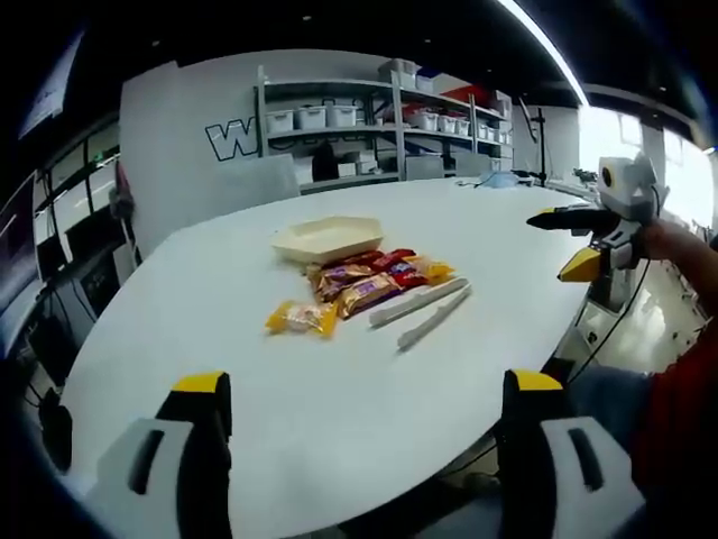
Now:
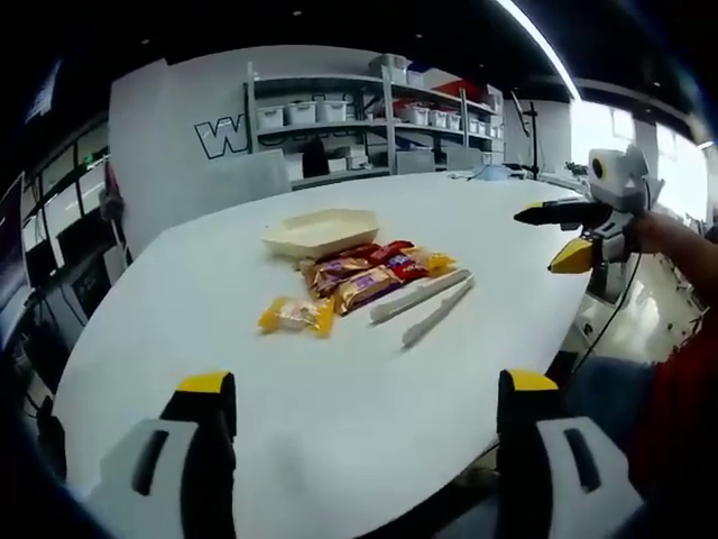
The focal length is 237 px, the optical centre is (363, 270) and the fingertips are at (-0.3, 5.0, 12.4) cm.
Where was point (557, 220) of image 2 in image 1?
[567, 226]
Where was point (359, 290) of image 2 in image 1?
[361, 295]
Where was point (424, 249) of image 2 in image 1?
[425, 258]
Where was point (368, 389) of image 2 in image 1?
[365, 387]
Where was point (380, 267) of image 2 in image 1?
[382, 275]
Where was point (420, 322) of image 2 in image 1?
[415, 327]
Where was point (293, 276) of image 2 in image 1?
[299, 281]
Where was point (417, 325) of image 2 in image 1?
[413, 330]
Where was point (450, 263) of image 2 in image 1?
[449, 271]
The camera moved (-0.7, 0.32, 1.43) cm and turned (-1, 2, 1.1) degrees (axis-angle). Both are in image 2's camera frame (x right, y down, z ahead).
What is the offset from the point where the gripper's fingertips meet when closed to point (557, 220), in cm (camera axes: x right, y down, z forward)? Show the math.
Match in image 1: (567, 226)
Lens distortion: too large to triangulate
Estimated depth ≈ 18.8 cm
Right of the camera ≈ 21.0 cm
Down from the camera ≈ -5.3 cm
Offset = (right, down, depth) - fingertips = (21.0, -5.3, 18.8) - (-0.3, 5.0, 12.4) = (21.3, -10.3, 6.4) cm
Between the fingers? no
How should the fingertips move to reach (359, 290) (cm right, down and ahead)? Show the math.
Match in image 1: (361, 295)
Lens distortion: small
With the camera's turn undone = (361, 295) rotated by (1, -2, -1.1) degrees = (353, 291)
Parallax in x = 353 - 359 = -6 px, too small to triangulate
Estimated depth ≈ 25.1 cm
Right of the camera = (x - centre x) · depth / focal length = (359 - 363) · 25.1 / 237 = -0.4 cm
Down from the camera = (y - centre y) · depth / focal length = (290 - 270) · 25.1 / 237 = 2.1 cm
Offset = (right, down, depth) - fingertips = (-0.4, 2.1, 25.1) - (-0.3, 5.0, 12.4) = (-0.1, -2.9, 12.7) cm
Between the fingers? no
